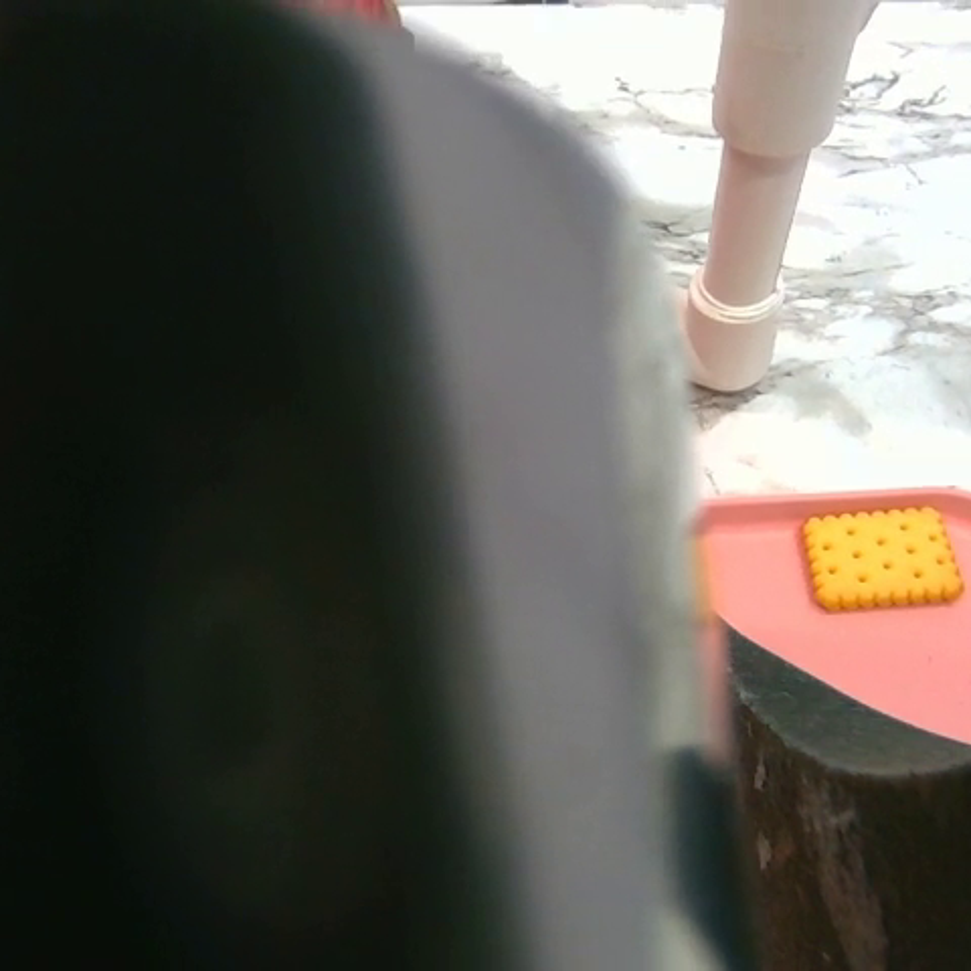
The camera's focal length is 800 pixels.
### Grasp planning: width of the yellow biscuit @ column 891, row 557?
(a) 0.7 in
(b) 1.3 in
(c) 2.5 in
(b) 1.3 in

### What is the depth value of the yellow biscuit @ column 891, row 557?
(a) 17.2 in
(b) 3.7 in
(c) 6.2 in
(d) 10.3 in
(d) 10.3 in

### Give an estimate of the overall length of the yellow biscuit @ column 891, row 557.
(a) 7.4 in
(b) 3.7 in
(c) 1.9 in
(c) 1.9 in

